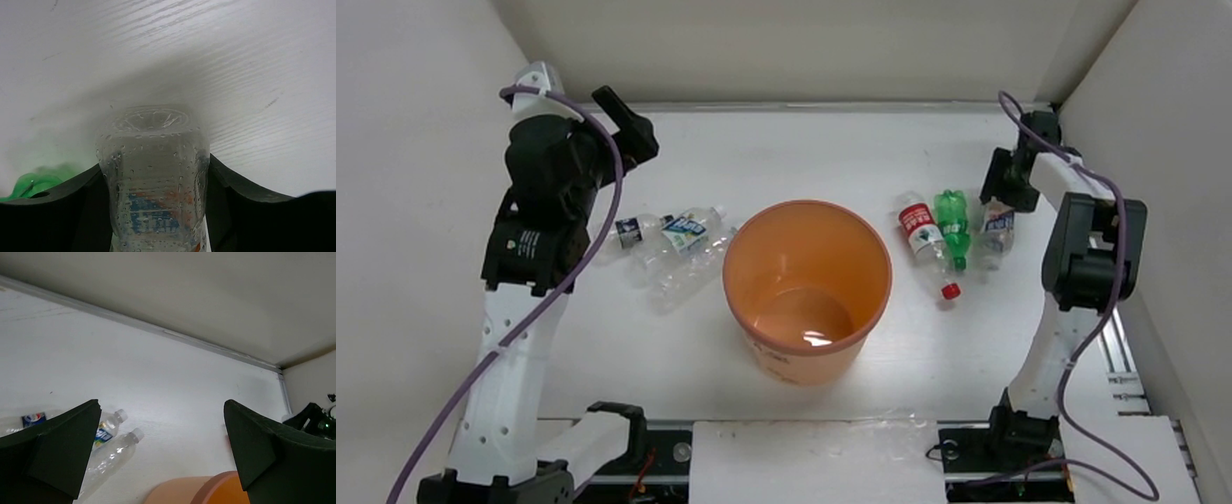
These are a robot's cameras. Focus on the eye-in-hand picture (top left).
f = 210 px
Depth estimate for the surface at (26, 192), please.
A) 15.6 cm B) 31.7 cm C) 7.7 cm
A
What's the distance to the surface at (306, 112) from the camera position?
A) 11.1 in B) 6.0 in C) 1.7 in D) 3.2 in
B
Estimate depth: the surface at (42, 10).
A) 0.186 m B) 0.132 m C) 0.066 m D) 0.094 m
B
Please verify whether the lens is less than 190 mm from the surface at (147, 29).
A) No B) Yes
B
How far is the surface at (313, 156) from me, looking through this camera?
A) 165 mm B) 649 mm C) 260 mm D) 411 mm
A
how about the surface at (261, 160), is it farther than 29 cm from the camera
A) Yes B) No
B
